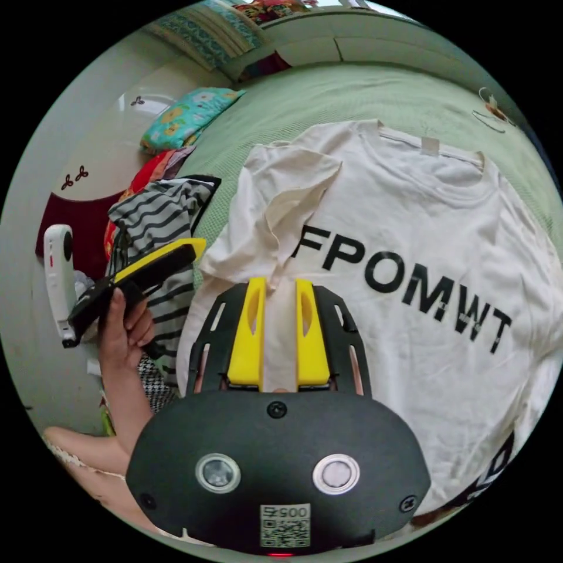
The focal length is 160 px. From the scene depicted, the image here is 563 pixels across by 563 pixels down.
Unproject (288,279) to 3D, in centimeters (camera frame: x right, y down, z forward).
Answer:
(0.5, -0.7, 16.8)

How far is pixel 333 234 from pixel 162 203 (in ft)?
0.952

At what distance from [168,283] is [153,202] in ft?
0.530

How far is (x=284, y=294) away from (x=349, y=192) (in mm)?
132

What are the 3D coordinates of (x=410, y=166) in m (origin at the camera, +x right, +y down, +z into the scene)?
(0.144, -0.135, 0.122)

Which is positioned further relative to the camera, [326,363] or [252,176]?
[252,176]

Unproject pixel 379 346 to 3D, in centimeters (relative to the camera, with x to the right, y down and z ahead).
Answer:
(8.1, 5.2, 12.0)

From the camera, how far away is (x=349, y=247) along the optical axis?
0.478 ft

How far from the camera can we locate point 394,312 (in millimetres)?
119

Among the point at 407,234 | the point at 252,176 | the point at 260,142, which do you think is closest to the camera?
the point at 407,234

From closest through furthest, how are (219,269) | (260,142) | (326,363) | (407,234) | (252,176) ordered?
(326,363), (407,234), (219,269), (252,176), (260,142)

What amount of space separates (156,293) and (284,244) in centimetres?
23.7

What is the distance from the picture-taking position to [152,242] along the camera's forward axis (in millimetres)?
217

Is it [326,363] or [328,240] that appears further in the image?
[328,240]

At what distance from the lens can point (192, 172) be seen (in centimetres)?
35.8

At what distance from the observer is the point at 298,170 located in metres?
0.181

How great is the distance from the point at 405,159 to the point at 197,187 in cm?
31.5

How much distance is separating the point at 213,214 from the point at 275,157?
13.2cm

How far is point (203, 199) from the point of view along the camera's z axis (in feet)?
0.775

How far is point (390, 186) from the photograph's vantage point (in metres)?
0.133

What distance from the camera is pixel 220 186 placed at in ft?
0.831

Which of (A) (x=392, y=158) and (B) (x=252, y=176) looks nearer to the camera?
(A) (x=392, y=158)

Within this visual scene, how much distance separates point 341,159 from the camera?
162 millimetres
